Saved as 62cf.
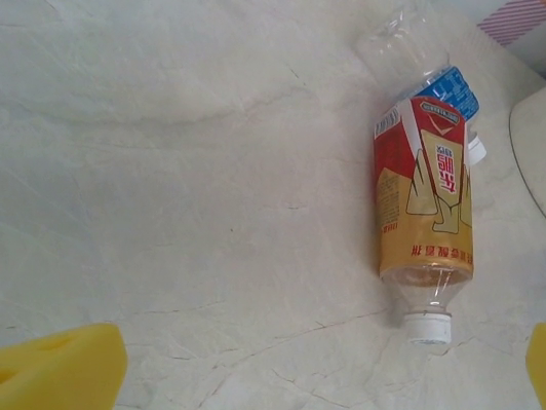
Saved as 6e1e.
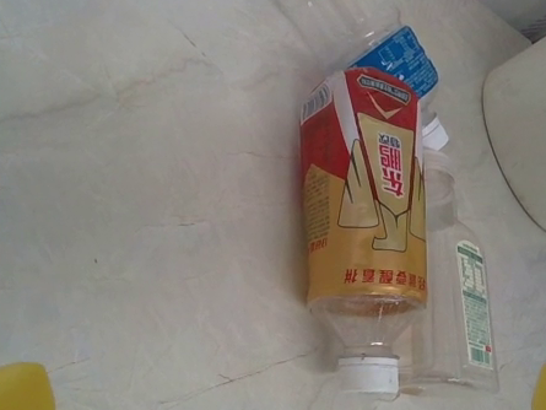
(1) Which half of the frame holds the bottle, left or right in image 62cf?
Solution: Right.
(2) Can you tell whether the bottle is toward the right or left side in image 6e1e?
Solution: Right.
